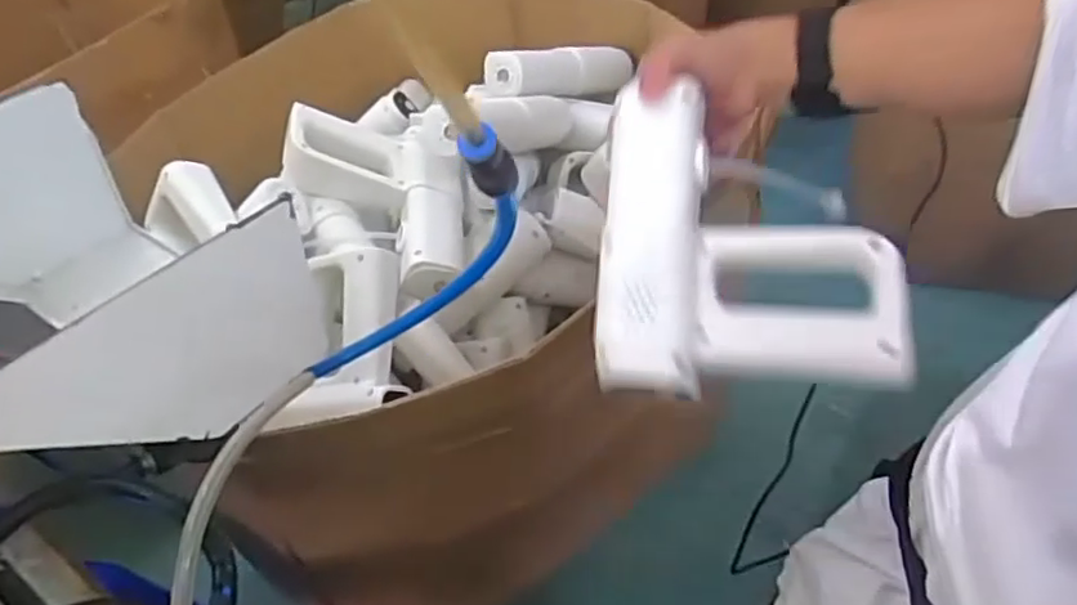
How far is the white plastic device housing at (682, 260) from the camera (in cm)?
49.2
